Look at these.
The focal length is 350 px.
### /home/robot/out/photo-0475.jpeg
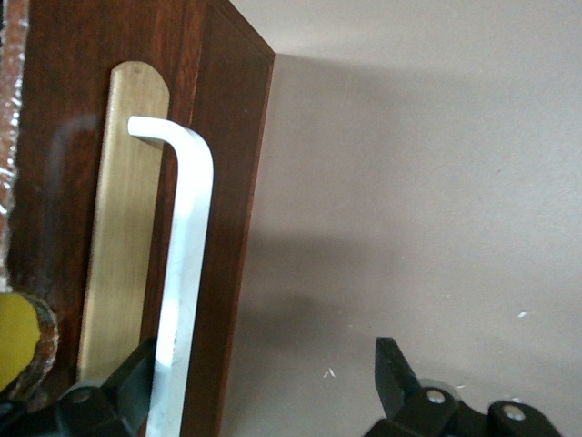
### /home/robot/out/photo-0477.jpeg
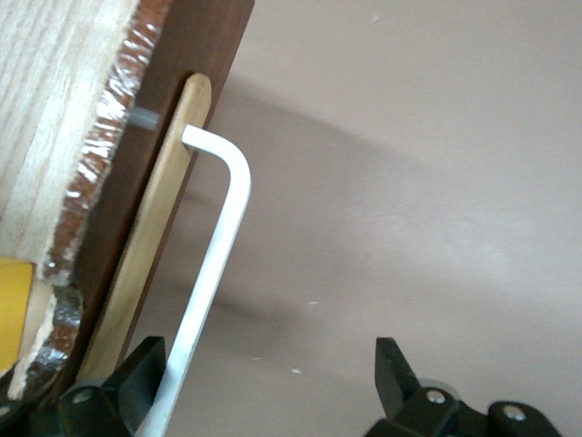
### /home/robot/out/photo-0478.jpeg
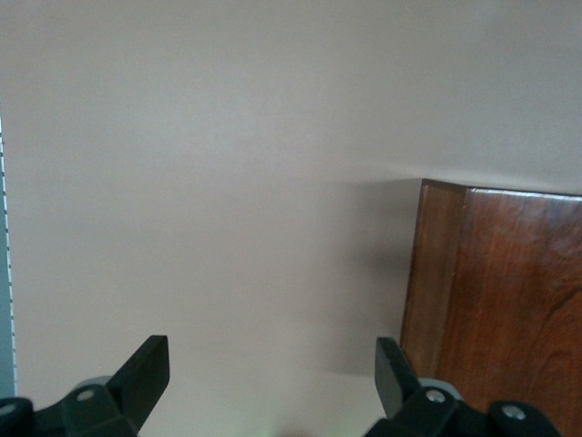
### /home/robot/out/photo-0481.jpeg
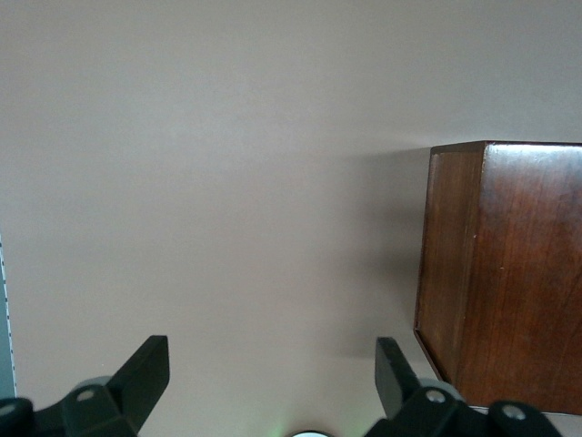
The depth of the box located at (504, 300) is 17.1 in.
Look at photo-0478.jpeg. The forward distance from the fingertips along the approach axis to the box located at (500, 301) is 11.3 in.
